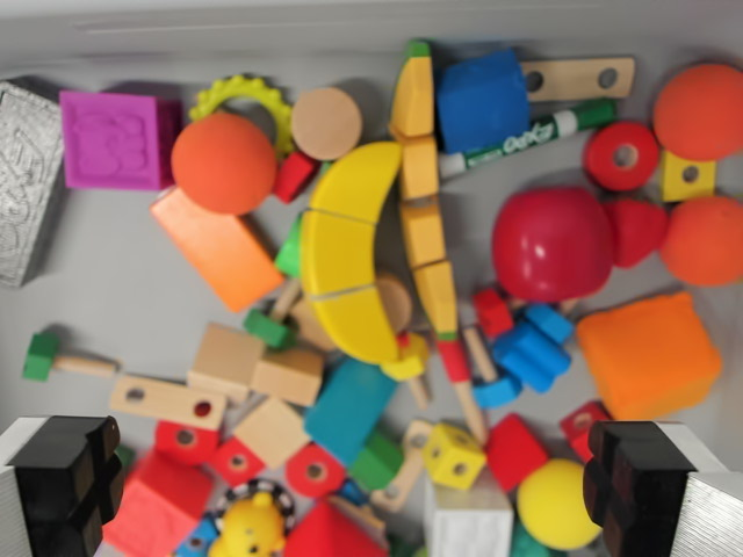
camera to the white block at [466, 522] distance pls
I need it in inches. Estimated at 16.7 in.
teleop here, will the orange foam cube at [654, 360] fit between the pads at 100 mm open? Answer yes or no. yes
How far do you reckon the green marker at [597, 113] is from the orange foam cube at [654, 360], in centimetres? roughly 17.6 cm
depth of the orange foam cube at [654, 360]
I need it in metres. About 0.417 m from the camera.
